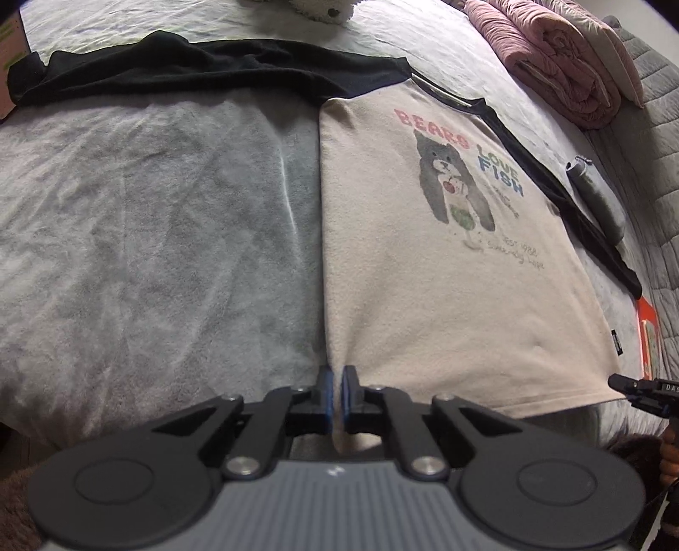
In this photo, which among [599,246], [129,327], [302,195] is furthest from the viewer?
[599,246]

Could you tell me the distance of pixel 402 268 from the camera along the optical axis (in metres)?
0.217

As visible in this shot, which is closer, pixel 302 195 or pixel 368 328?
pixel 368 328

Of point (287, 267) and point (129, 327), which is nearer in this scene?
point (129, 327)

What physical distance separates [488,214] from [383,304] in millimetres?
191

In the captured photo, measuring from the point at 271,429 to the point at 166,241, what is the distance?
0.489 ft

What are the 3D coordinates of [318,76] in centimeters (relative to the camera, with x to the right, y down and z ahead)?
(-1.6, -21.3, 25.0)

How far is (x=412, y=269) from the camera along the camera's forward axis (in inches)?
8.68

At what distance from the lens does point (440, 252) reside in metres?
0.241

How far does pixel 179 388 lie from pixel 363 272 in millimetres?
130

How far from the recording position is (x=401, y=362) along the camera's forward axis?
18.6 cm

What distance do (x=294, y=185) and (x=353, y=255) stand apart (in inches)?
2.81

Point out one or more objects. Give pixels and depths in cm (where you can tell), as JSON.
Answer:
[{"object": "rolled pink quilt", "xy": [560, 59]}, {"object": "grey blanket", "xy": [149, 233], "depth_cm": 17.3}, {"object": "black sleeve", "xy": [191, 76], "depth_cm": 21.0}]

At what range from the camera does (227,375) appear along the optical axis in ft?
0.531

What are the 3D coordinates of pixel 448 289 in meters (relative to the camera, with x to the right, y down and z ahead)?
(0.084, -0.007, 0.226)

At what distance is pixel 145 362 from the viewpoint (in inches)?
5.80

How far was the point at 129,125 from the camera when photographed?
187mm

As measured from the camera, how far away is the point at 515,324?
0.789 feet
